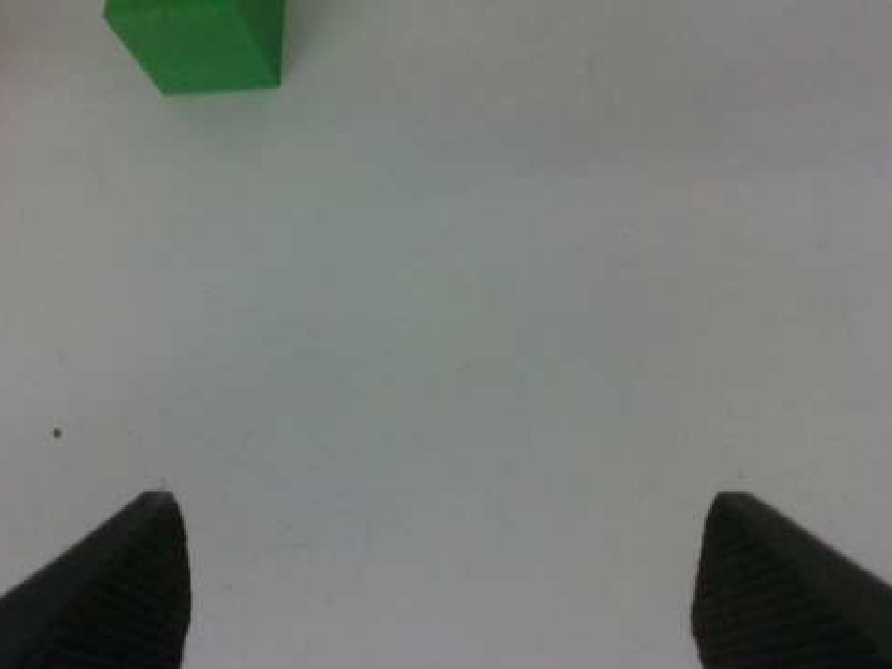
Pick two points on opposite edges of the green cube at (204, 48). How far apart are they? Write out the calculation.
True size ≈ 6.0 cm
Edge pixels: (127, 48), (281, 48)
Apparent size = 281 - 127 = 154 px
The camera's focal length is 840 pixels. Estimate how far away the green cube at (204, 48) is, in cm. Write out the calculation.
Depth = focal length × true size / apparent size = 840 × 6.0 / 154 = 32.7 cm
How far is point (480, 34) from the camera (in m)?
0.34
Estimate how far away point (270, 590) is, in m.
0.29
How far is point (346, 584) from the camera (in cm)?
28.2
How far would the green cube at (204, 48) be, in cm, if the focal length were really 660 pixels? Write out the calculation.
Depth = focal length × true size / apparent size = 660 × 6.0 / 154 = 25.7 cm
